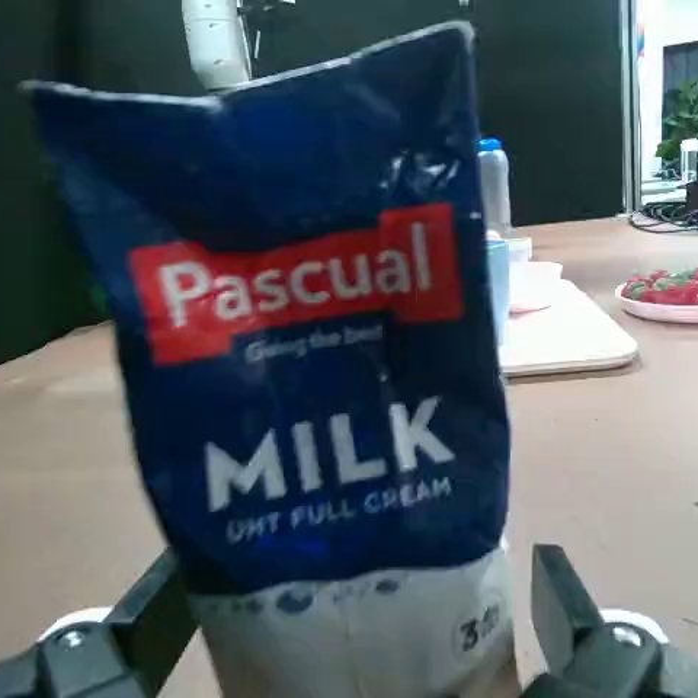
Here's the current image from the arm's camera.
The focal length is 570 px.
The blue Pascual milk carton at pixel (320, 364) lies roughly 7.8 cm from the fingertips.
